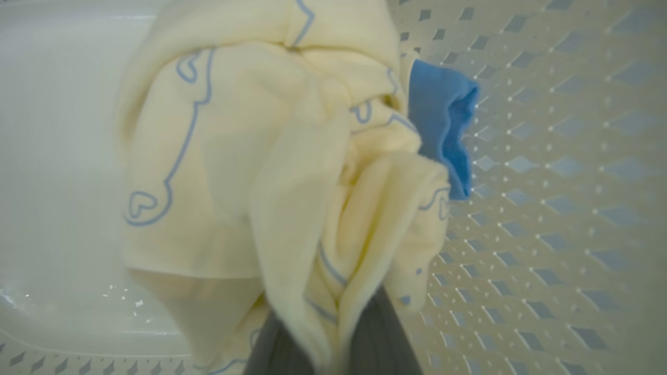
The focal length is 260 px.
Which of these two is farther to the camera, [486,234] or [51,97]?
[486,234]

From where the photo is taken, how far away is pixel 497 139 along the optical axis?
0.518 feet

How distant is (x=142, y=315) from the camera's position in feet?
0.407

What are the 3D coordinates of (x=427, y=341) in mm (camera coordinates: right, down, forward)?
(66, 110, 173)

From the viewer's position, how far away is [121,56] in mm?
104

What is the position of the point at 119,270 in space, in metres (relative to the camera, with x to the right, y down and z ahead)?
(-0.102, 0.042, 0.118)

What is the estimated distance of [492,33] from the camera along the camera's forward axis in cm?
14.3

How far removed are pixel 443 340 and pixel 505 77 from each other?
17.8 centimetres

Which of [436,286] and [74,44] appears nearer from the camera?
[74,44]

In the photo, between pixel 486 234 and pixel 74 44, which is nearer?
pixel 74 44

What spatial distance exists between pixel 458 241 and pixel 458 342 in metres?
0.077

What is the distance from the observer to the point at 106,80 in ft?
0.341

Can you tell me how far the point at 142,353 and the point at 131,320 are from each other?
0.022m

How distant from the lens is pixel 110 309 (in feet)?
0.390

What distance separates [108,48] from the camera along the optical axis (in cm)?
10.2

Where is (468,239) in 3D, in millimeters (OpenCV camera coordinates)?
(89, 38, 167)

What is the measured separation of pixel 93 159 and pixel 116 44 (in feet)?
0.167

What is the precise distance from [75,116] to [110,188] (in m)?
0.034

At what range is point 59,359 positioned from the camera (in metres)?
0.117

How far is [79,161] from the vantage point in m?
0.107

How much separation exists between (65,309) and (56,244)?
3.3 cm
